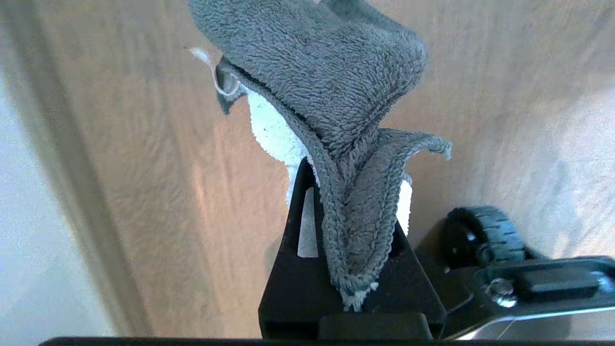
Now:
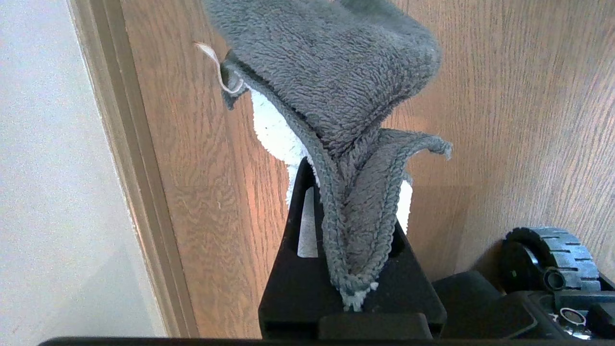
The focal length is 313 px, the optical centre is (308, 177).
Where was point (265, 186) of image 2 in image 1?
[214, 182]
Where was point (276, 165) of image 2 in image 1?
[224, 160]
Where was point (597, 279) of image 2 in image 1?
[522, 249]
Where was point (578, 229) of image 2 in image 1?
[507, 205]
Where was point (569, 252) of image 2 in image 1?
[498, 227]
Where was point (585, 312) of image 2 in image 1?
[512, 281]
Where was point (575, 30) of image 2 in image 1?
[501, 24]
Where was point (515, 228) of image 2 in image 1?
[454, 209]
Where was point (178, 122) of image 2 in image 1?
[111, 119]
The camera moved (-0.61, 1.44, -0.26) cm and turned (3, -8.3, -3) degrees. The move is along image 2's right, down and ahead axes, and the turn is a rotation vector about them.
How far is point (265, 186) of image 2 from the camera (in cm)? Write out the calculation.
In image 1: (214, 182)
Lens distortion: small
With the camera's turn undone = (214, 182) rotated by (-3, 8.3, 3) degrees = (261, 194)
Disparity in y = 194 - 186 = 8 px, too small to triangulate
Depth ~ 50.6 cm
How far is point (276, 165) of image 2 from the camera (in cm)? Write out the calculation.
In image 1: (224, 160)
Lens distortion: small
With the camera's turn undone = (224, 160) rotated by (-3, 8.3, 3) degrees = (272, 174)
Disparity in y = 174 - 165 = 9 px, too small to triangulate
Depth ~ 48.9 cm
